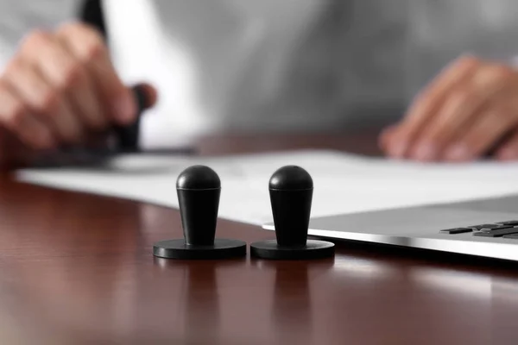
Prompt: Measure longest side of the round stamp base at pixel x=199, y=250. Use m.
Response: In real life, the round stamp base at pixel x=199, y=250 is about 0.042m long.

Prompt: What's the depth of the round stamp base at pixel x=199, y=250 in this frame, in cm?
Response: The round stamp base at pixel x=199, y=250 sits 67.2cm from the camera.

